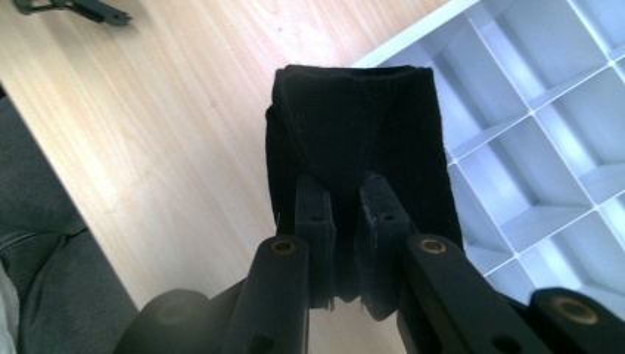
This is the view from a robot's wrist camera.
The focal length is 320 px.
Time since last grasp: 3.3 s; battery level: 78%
What's the z-distance of the surface at (x=534, y=219) from the camera? No need to be exact. Spell it out.
Two hundred thirty-six millimetres
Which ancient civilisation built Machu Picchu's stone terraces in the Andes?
The Inca
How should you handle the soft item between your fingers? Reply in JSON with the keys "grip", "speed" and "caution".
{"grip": "gentle but firm pinch", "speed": "slow", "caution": "keep the fabric from snagging or unfolding"}
At what distance from the camera does the surface at (x=448, y=75) appear? No need to be exact. Spell it out.
Two hundred sixty-one millimetres
What's the camera depth reading for the folded black cloth located at (x=360, y=148)? No need to be exact. Spell it out.
One hundred millimetres
Looking from the camera, how much further away is the surface at (x=490, y=44) than the surface at (x=426, y=303)? No need to be exact. Spell it out.
Two hundred millimetres
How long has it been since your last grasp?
3.3 s
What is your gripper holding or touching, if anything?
A folded black cloth item
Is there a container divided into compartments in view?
Yes, there is a pale container divided into compartments.
